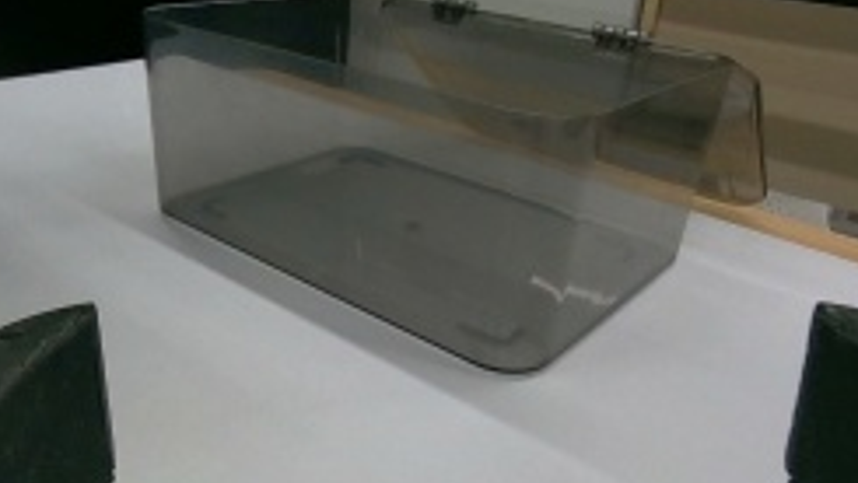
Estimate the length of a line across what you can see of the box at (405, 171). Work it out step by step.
Actual span ≈ 25.0 cm
Opposite edges: (156, 125), (682, 223)
Span in pixels = √((682 − 156)² + (223 − 125)²) = 535 px
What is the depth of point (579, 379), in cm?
28.2
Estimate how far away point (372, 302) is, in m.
0.308
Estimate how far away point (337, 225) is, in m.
0.306
